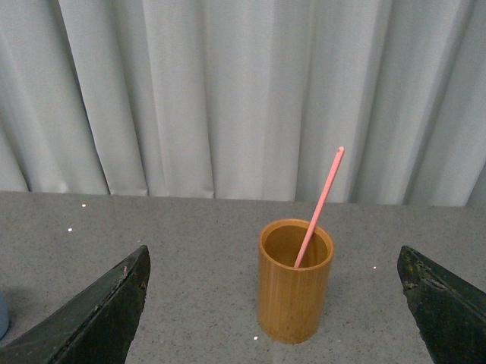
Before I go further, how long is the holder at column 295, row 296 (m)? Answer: ~0.148 meters
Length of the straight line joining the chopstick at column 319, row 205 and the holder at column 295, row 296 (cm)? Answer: ~10.3 centimeters
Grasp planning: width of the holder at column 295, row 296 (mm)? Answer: ~73 millimeters
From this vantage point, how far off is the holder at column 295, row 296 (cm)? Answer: ~31.6 centimeters
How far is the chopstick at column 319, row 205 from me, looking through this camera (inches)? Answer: ~13.6 inches
